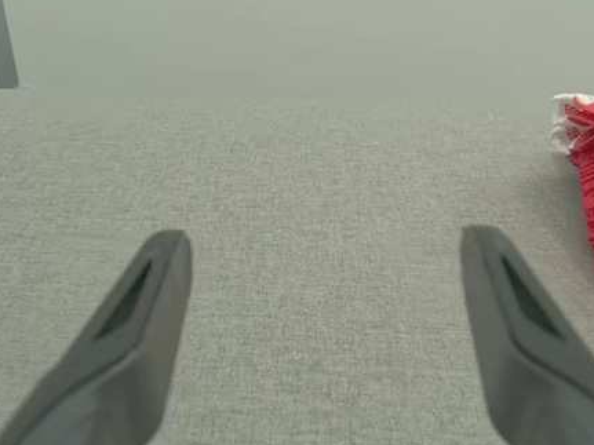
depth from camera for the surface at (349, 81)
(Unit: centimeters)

about 76.7 cm

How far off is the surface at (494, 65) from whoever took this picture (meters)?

about 0.758 m

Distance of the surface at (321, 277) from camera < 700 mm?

yes

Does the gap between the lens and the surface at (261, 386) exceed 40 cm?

no

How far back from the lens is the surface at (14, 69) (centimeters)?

about 75.4 cm

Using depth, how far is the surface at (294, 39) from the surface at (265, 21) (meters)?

about 0.037 m

